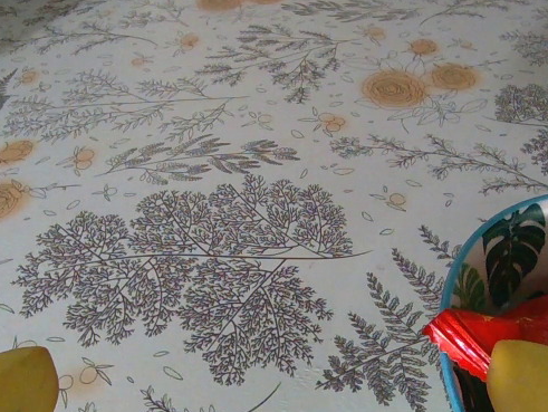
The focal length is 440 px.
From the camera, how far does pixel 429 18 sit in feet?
1.095

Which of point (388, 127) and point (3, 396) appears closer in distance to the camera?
point (3, 396)

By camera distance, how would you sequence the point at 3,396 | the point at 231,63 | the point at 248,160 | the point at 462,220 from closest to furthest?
1. the point at 3,396
2. the point at 462,220
3. the point at 248,160
4. the point at 231,63

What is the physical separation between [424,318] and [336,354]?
4.0 cm

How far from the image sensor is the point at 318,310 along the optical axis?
18.3 cm

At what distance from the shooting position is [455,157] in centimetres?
23.6

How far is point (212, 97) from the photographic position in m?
0.281

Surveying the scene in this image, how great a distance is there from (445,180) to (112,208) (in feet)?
0.569

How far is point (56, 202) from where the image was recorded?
0.746 ft

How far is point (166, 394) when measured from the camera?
6.43 inches

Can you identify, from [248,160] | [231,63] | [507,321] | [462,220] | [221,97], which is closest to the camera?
[507,321]

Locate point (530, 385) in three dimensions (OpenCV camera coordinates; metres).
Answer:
(0.048, 0.033, 0.081)

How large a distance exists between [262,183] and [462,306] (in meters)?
0.127

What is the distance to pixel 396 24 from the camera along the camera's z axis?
331 millimetres

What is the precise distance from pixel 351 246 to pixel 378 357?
5.3cm

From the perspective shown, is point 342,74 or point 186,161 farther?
point 342,74

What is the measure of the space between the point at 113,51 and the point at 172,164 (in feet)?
0.452

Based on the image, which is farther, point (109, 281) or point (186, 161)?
point (186, 161)

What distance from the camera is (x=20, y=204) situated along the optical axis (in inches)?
8.95

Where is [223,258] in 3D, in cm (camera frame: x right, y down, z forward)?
(-2.3, 2.4, 20.1)

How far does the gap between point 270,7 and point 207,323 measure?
27.7 cm

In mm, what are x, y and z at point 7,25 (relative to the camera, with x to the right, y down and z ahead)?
(-225, -153, 358)

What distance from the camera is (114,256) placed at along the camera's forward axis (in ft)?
0.671
